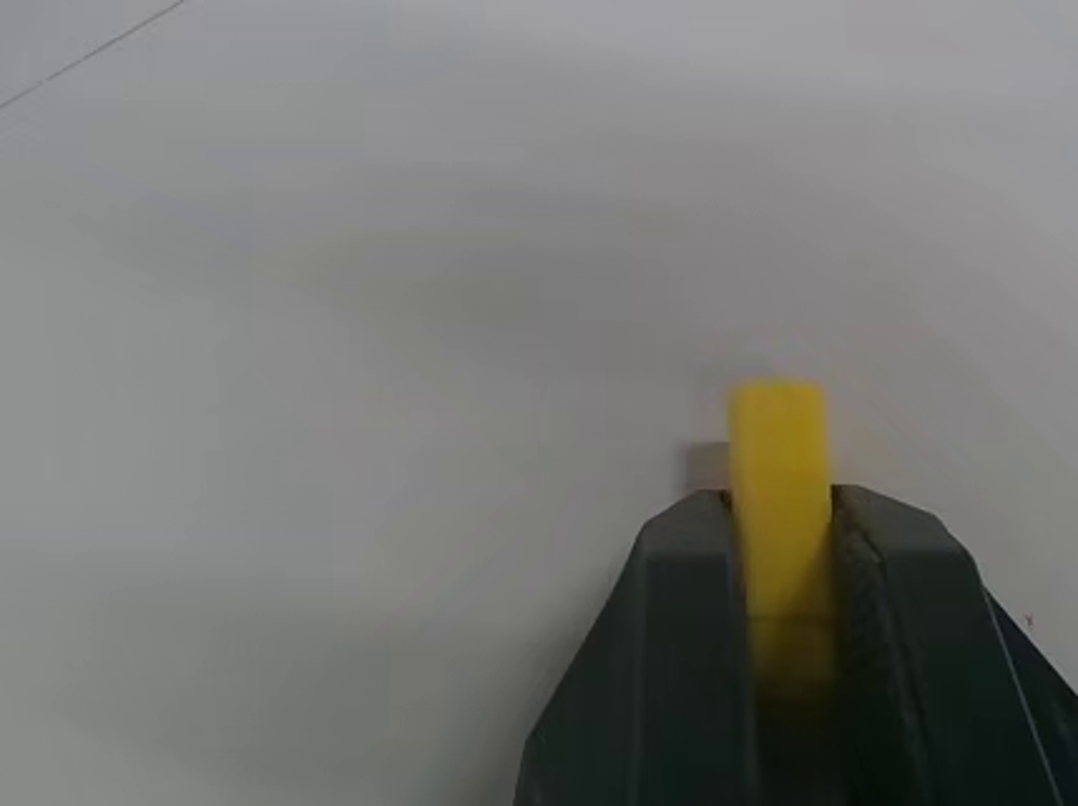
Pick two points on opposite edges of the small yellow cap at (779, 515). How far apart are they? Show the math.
Physical size: about 3.1 cm
Edges: (776, 377), (784, 706)
Apparent size = sqrt((784 - 776)^2 + (706 - 377)^2) = 329 px
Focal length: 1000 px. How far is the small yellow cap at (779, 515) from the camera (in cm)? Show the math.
Distance = focal length * physical size / apparent size = 1000 * 3.1 / 329 = 9.4 cm
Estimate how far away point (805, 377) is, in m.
0.111
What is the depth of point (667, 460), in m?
0.104
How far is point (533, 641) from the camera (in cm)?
9.3
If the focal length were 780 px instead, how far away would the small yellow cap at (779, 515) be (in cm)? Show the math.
Distance = focal length * physical size / apparent size = 780 * 3.1 / 329 = 7.3 cm
